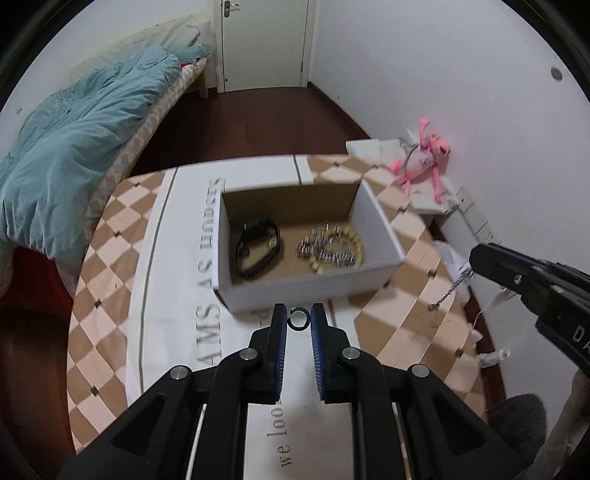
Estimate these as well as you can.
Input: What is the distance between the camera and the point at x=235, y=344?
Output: around 0.220 m
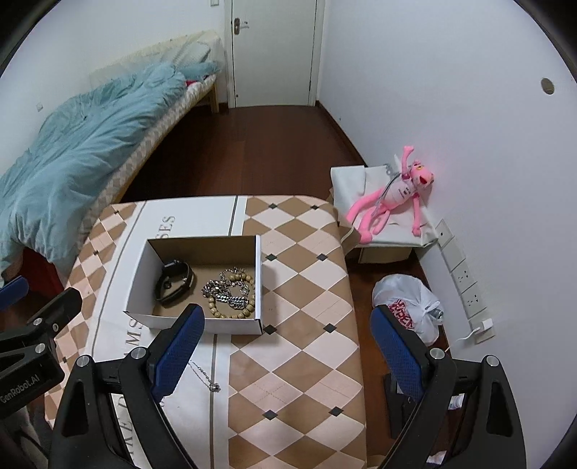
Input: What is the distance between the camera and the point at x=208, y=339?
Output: around 0.280 m
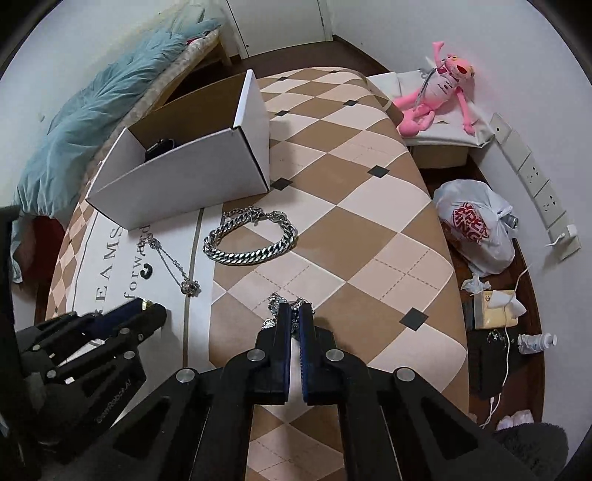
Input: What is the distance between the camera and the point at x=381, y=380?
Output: around 0.064 m
